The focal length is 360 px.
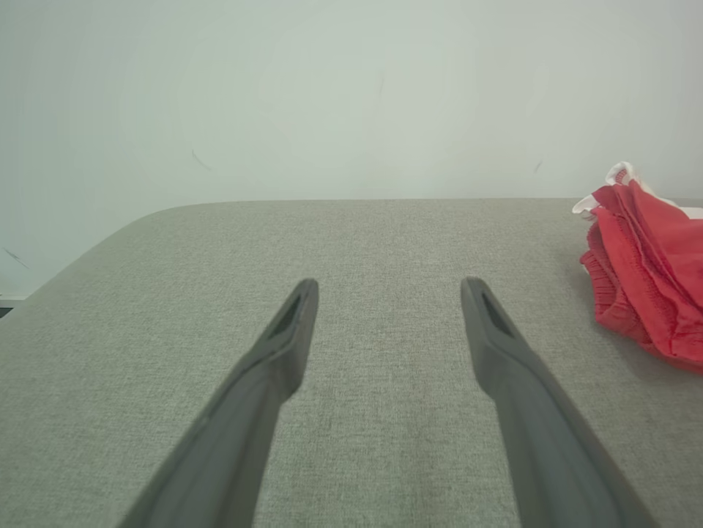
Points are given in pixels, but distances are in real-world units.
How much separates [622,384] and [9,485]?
351mm

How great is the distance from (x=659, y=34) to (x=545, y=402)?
718 millimetres

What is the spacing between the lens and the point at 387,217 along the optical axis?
409 millimetres

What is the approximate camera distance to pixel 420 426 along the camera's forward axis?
0.622 feet

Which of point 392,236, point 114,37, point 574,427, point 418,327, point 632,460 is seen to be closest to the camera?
point 574,427

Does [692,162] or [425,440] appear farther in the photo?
[692,162]

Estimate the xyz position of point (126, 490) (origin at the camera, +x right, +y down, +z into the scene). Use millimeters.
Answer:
(-114, 115, 178)

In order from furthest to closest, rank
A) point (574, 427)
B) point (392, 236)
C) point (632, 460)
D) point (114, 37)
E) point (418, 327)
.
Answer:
point (114, 37) → point (392, 236) → point (418, 327) → point (632, 460) → point (574, 427)

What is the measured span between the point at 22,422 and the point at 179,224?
27.9 cm

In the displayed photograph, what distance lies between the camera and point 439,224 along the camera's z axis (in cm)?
38.3

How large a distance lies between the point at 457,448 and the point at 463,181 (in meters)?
0.536

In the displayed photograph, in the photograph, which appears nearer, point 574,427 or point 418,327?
point 574,427

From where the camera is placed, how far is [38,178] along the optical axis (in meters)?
0.676

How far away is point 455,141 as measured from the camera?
60.0 centimetres

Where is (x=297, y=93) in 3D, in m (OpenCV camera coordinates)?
(-0.086, -0.275, 0.588)

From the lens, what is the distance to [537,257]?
30.5cm

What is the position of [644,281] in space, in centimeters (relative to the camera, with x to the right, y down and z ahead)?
(18.8, 1.1, 20.5)

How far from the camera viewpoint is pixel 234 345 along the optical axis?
251mm

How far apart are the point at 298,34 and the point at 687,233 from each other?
1.837 ft

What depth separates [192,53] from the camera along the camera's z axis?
57.1cm

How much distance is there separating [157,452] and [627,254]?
31.4cm

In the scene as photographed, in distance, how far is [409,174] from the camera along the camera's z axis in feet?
2.079
